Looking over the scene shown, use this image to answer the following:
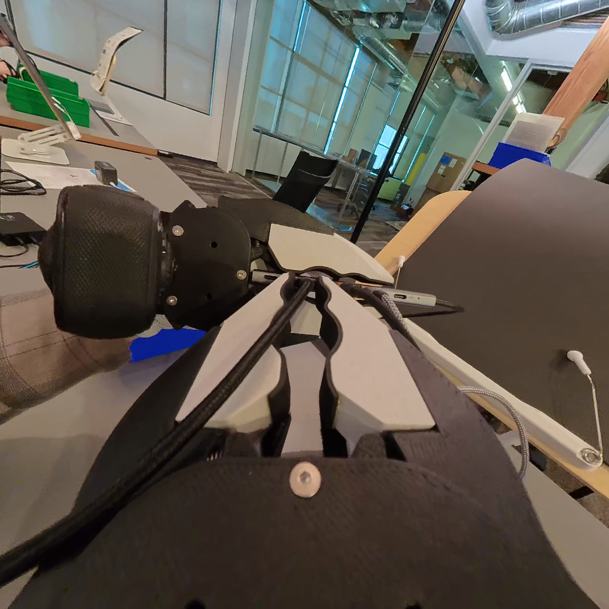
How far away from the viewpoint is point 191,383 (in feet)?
0.240

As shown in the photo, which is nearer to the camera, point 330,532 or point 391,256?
point 330,532

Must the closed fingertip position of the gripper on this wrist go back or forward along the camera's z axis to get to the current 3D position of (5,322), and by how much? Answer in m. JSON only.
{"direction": "forward", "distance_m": 0.020}

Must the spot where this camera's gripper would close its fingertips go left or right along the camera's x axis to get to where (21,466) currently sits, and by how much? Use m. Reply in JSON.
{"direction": "left", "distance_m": 0.252}

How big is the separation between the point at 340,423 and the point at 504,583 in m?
0.040

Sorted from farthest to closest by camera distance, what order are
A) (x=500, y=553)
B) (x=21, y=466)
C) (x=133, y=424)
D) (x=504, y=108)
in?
1. (x=504, y=108)
2. (x=21, y=466)
3. (x=133, y=424)
4. (x=500, y=553)

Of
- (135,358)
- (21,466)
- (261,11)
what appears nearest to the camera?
(21,466)

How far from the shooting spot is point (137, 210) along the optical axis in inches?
2.85

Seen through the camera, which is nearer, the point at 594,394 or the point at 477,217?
the point at 594,394

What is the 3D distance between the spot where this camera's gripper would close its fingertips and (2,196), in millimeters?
965

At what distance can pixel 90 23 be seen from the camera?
10.214ft

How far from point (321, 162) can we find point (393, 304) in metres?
1.227

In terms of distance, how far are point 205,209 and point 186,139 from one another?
5.398m

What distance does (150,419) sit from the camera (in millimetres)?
63

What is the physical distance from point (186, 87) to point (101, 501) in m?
5.526

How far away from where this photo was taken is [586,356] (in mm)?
248

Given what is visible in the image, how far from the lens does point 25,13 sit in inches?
110.99

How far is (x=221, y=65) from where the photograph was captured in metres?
4.075

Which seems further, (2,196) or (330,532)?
(2,196)

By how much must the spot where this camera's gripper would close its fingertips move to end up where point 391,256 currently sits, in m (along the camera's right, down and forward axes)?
(0.118, -0.050, 0.193)

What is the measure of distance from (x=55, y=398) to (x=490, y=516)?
390 mm

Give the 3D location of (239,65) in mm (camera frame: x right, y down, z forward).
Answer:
(-1027, -3747, 4006)

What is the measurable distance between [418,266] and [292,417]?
262 mm

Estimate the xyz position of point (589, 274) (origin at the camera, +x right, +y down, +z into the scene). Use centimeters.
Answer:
(31.4, -3.3, 28.1)

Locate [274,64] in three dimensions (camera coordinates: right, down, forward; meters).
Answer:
(-0.516, -4.090, 4.349)

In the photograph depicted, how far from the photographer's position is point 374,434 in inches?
2.41

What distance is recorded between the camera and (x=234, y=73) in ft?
13.450
